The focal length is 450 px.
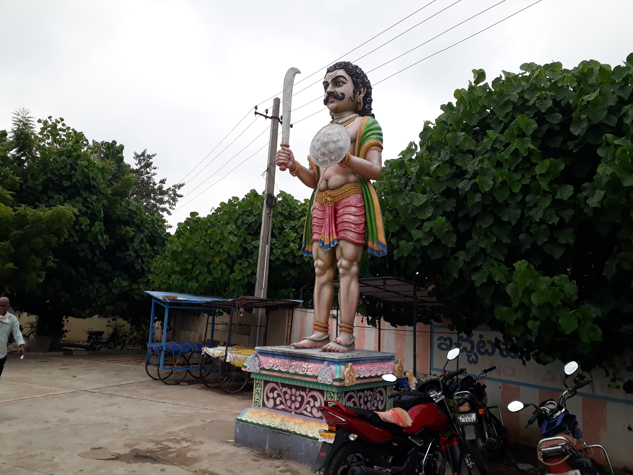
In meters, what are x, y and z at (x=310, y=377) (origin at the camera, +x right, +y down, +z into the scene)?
(-0.06, 1.32, 4.30)

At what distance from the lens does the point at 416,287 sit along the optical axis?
5586mm

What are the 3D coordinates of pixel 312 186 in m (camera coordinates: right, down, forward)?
(-0.05, -0.58, 5.16)

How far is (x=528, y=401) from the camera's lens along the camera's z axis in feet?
18.1

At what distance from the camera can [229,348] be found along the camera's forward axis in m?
8.75

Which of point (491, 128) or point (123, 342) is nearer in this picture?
point (491, 128)

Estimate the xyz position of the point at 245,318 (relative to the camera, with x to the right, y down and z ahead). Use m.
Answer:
(-1.79, 2.04, 11.47)

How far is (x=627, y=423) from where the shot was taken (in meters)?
4.64

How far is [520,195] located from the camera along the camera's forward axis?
4.36 metres

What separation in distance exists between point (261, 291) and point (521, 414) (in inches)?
199

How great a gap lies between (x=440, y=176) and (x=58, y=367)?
999 centimetres

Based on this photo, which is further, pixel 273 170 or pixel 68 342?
pixel 68 342

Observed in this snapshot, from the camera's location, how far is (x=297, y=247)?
9.80 metres

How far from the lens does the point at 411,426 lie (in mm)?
3467

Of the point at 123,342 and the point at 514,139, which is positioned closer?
the point at 514,139

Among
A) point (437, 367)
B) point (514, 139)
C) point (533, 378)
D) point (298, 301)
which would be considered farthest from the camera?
point (298, 301)

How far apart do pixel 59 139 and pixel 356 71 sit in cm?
1101

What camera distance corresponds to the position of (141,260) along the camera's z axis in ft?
45.3

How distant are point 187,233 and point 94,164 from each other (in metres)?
3.99

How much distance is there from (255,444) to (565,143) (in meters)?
4.28

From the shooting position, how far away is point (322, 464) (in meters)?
3.25

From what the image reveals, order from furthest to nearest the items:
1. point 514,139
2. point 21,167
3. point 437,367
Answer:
point 21,167 → point 437,367 → point 514,139

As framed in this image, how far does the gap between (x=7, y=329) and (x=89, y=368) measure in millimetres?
5341
